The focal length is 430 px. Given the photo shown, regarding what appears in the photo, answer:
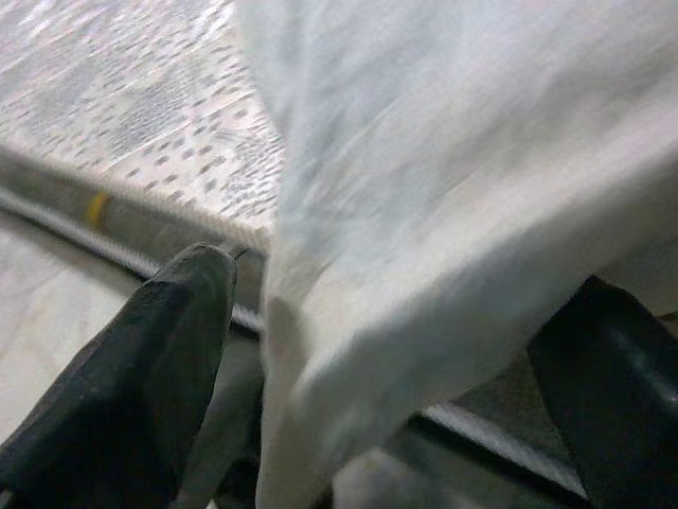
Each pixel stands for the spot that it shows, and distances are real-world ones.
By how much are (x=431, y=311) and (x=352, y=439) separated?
37mm

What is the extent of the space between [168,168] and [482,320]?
26.3cm

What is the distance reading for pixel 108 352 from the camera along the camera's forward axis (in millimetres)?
61

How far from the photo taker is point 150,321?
6.5 centimetres

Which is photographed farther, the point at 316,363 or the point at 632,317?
the point at 316,363

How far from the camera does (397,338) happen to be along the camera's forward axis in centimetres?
8.0

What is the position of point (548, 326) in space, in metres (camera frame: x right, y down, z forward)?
(0.035, 0.013, 0.071)

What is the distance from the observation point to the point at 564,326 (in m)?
0.071

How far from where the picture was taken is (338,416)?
91 millimetres

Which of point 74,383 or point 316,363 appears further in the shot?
point 316,363

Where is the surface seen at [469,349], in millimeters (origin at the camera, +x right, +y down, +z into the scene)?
(24, 18, 78)

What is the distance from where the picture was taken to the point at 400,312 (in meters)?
0.081

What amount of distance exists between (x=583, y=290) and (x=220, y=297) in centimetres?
6.6

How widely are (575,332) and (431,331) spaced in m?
0.023

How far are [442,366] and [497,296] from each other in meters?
0.018

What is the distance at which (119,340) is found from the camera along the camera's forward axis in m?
0.063

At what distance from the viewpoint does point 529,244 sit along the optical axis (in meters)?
0.070

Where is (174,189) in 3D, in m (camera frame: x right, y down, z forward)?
(-0.105, -0.039, 0.274)

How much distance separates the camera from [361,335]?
0.085 meters
